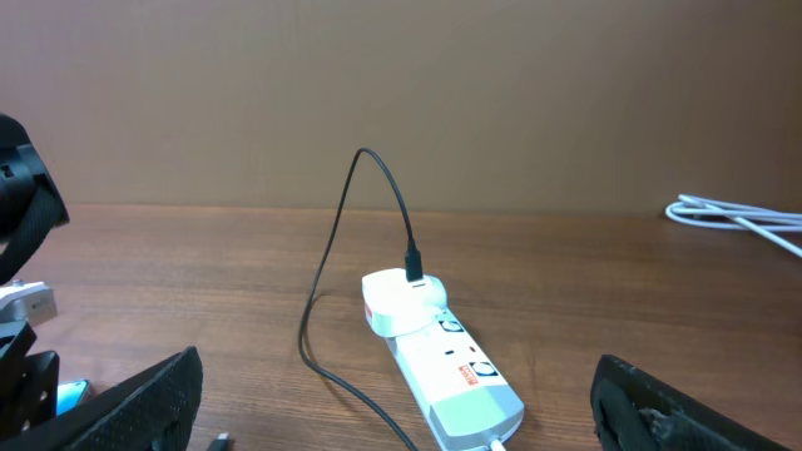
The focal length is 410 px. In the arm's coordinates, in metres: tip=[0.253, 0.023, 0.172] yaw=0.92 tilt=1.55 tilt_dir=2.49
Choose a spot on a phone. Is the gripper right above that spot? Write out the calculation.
Phone: pixel (73, 390)
Spot straight below the gripper: below the image
Error right in the image ≈ -0.260 m
Error up in the image ≈ 0.159 m
Image right, in the arm's axes = (cos(yaw), sin(yaw)) = (cos(0.92), sin(0.92)) = (0.606, 0.796)
Image up, in the arm's axes = (-sin(yaw), cos(yaw)) = (-0.796, 0.606)
Move = error right · image right + error up · image up = -0.260 · (0.606, 0.796) + 0.159 · (-0.796, 0.606) = (-0.284, -0.111) m
Goal = tip + move = (0.253, 0.023) + (-0.284, -0.111) = (-0.031, -0.088) m
Distance to move = √((-0.284)² + (-0.111)²) = 0.305 m
Lined up (within 0.02 m)? 0.305 ≥ 0.02, so no
